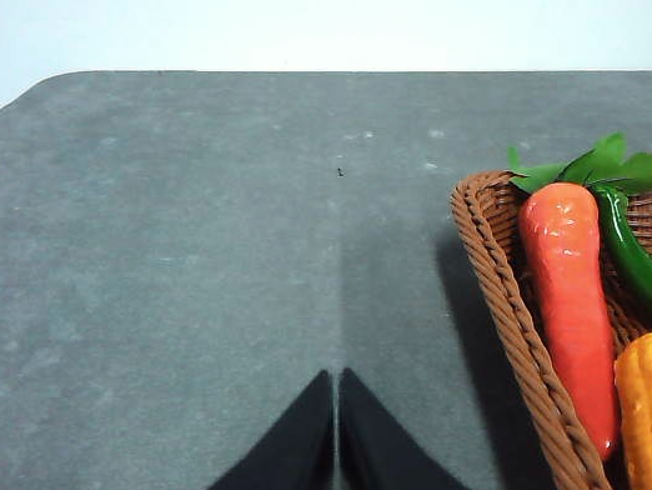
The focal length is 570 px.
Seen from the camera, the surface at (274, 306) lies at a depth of 0.33 m.
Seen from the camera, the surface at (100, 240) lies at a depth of 0.39 m.
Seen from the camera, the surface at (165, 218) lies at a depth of 0.42 m.
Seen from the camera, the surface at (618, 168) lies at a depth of 0.31 m.
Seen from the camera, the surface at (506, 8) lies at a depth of 0.69 m.
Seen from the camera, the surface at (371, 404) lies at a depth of 0.11 m.
